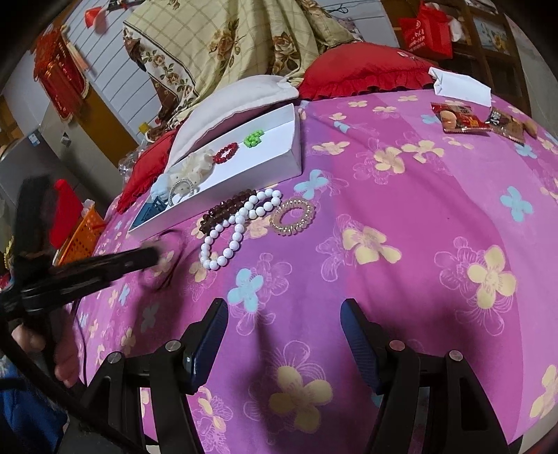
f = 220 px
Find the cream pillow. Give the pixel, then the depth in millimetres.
(237, 101), 426 mm
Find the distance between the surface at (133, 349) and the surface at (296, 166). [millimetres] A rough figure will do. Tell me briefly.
About 285 mm apart.
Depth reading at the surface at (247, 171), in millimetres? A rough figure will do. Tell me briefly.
It's 225 mm away.
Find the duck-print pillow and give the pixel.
I can't see the duck-print pillow here.
